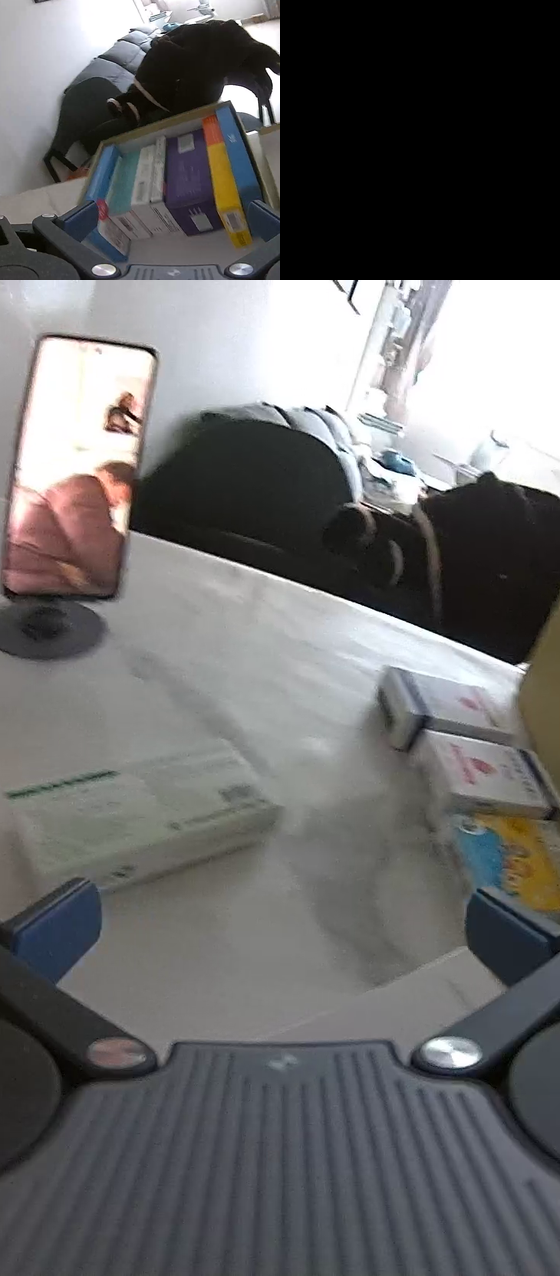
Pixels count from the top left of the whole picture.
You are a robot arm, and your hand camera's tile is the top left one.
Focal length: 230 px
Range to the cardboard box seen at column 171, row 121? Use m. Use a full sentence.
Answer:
From the lens, the cardboard box seen at column 171, row 121 is about 0.38 m away.
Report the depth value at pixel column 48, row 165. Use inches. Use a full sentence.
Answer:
The camera is separated from pixel column 48, row 165 by 44 in.
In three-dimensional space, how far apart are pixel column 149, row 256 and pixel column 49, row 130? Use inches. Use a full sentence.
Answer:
The real-world distance between pixel column 149, row 256 and pixel column 49, row 130 is approximately 42 in.
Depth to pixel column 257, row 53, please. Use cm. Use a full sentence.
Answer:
The distance between the lens and pixel column 257, row 53 is 77 cm.
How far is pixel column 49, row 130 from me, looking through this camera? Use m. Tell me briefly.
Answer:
The depth of pixel column 49, row 130 is 1.23 m.
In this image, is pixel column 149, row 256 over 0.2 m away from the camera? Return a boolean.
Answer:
True
